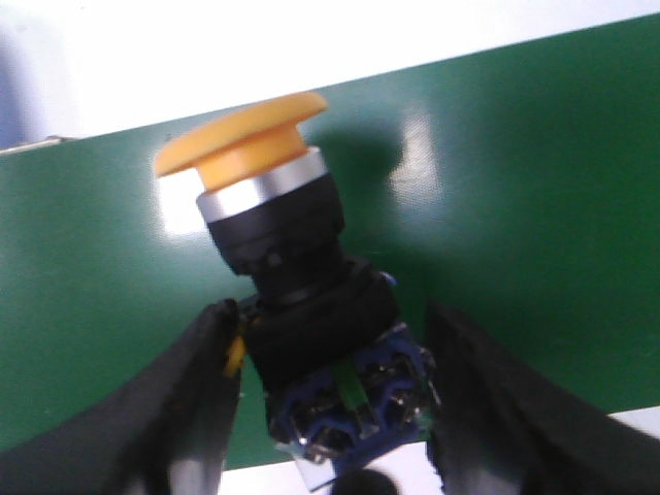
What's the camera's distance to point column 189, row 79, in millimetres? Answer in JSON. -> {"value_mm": 272}
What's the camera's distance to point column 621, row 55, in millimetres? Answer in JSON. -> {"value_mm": 192}
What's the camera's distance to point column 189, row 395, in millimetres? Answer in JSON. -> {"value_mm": 85}
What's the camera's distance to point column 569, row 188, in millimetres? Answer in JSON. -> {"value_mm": 199}
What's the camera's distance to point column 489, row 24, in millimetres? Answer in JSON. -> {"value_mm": 252}
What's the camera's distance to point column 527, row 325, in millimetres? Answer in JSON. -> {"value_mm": 205}
